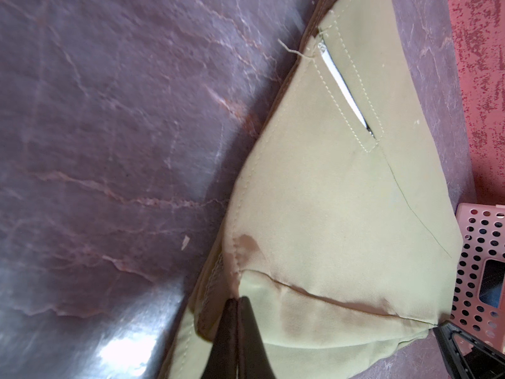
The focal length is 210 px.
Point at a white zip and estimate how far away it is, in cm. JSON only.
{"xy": [322, 46], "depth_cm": 12.4}
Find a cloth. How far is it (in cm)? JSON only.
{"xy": [335, 190], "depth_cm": 14.0}
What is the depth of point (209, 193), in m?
0.105
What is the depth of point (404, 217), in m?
0.213
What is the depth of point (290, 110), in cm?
12.0
